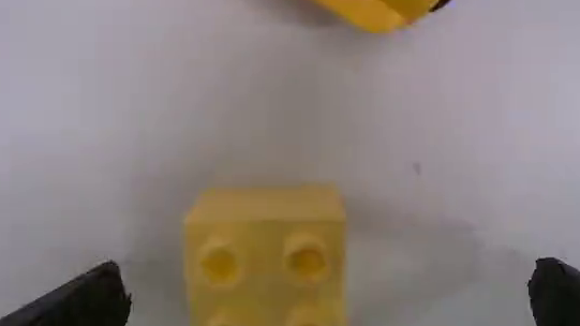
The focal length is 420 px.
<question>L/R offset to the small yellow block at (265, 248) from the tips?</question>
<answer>My estimate is 0.013 meters left.</answer>
